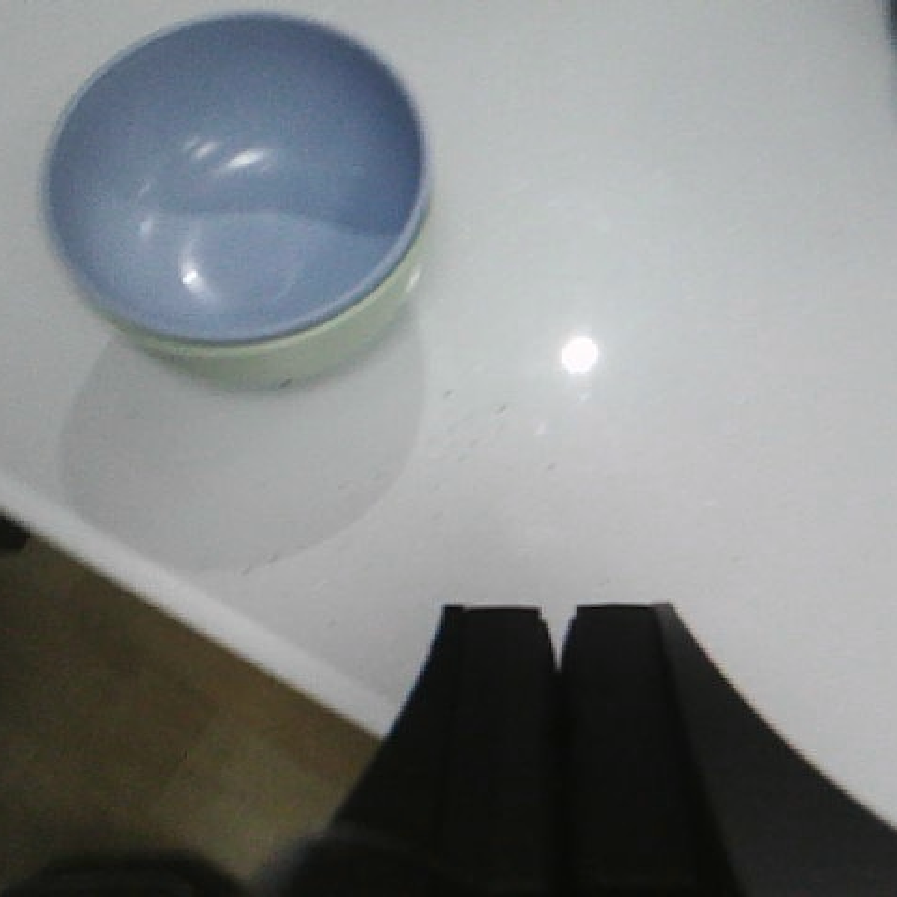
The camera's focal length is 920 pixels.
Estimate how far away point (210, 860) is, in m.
1.047
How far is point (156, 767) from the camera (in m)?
1.098
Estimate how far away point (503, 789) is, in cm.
8.0
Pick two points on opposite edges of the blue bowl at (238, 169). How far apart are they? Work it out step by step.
True size ~ 13.3 cm
Edges: (48, 209), (425, 151)
Size in pixels = sqrt((425 - 48)**2 + (209 - 151)**2) = 381 px
